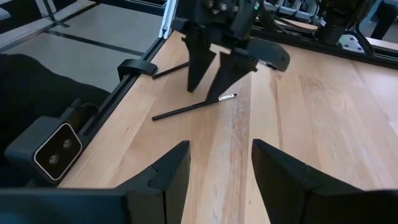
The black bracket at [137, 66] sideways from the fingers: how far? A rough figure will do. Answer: Left by 5 inches.
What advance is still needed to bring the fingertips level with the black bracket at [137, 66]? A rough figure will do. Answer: 10 inches.
